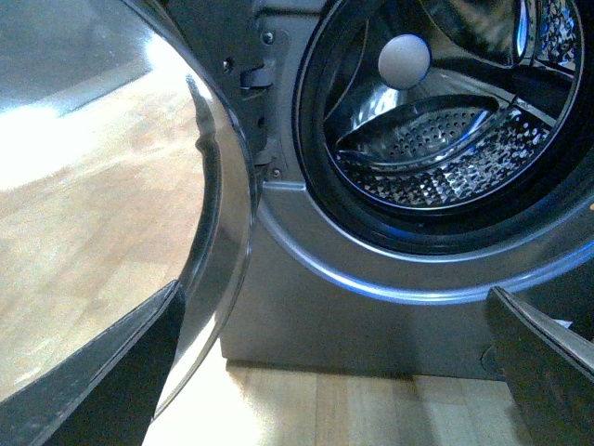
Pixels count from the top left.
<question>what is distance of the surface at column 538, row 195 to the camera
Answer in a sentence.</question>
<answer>In camera coordinates, the surface at column 538, row 195 has a depth of 47.7 cm.</answer>
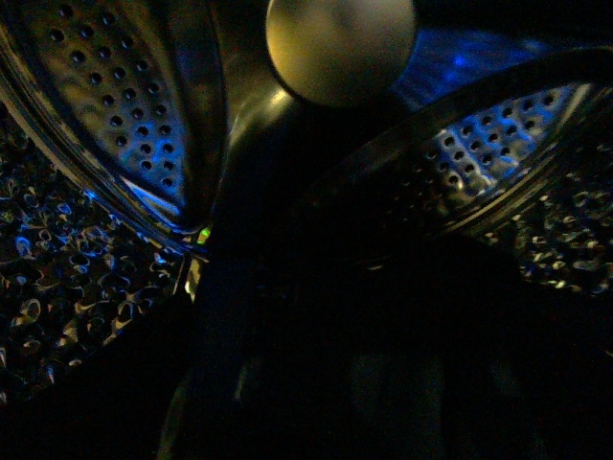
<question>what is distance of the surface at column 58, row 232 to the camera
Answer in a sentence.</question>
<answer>In camera coordinates, the surface at column 58, row 232 has a depth of 28.1 cm.</answer>
